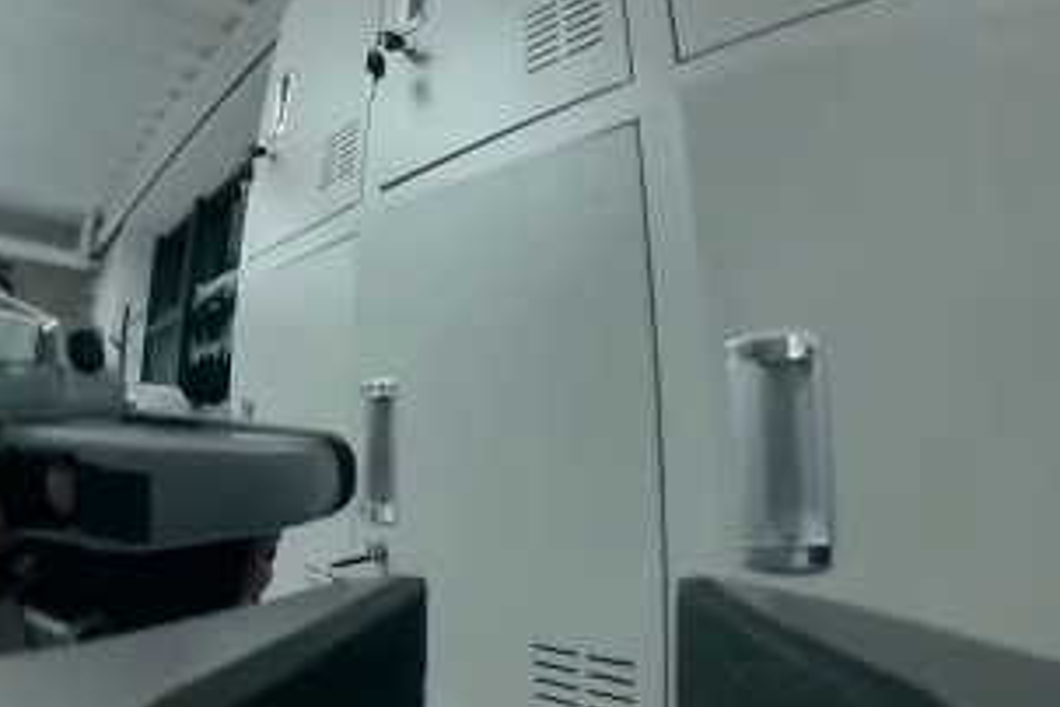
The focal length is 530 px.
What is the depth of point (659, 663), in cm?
25.0
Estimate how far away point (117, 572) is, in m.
0.144
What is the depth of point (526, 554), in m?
0.308
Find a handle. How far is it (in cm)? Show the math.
Position in the image: (778, 453)
Endpoints: (735, 456), (826, 450)
Size in pixels = √((826 − 735)² + (456 − 450)²) = 91 px
True size ≈ 4.2 cm
Distance = focal length × true size ÷ size in pixels = 530 × 4.2 ÷ 91 = 24.5 cm
